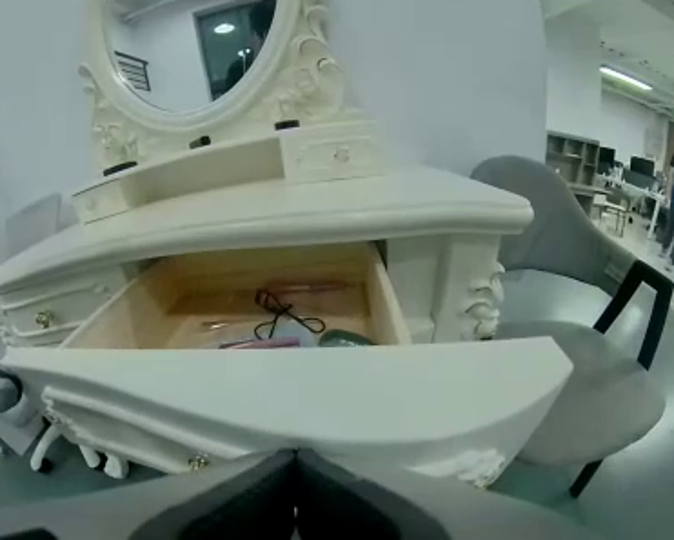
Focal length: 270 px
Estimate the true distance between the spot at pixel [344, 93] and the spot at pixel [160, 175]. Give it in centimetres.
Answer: 44.4
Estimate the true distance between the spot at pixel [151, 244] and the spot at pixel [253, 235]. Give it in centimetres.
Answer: 12.8
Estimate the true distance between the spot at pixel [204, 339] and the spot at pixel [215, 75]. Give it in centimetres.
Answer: 61.5
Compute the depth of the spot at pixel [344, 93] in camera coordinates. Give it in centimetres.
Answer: 56.3
